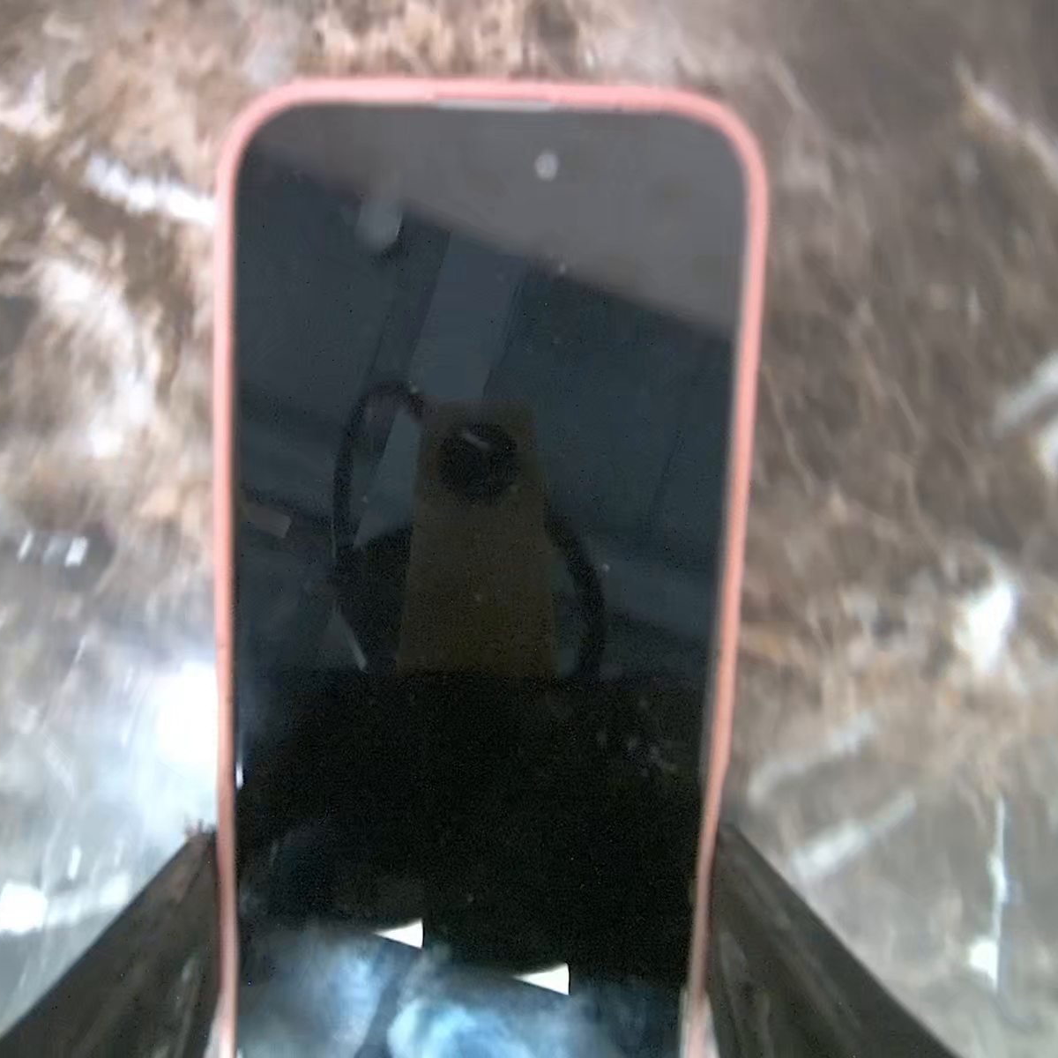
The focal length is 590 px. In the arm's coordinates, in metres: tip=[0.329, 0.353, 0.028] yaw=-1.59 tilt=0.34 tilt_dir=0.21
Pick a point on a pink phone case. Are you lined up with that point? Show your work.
Pink phone case: pixel (586, 97)
Going straight down, the gripper lands at: (470, 836)
Error right in the picture ≈ 0.016 m
Error up in the picture ≈ 0.110 m
Picture right, in the arm's axes = (cos(yaw), sin(yaw)) = (cos(-1.59), sin(-1.59)) = (-0.019, -1.000)
Picture up, in the arm's axes = (-sin(yaw), cos(yaw)) = (1.000, -0.019)
Move = error right × picture right + error up × picture up = 0.016 × (-0.019, -1.000) + 0.110 × (1.000, -0.019) = (0.110, -0.018) m
Goal = tip + move = (0.329, 0.353) + (0.110, -0.018) = (0.439, 0.335) m
Distance to move = √(0.110² + (-0.018)²) = 0.111 m
Lined up (within 0.02 m)? 0.111 ≥ 0.02, so no
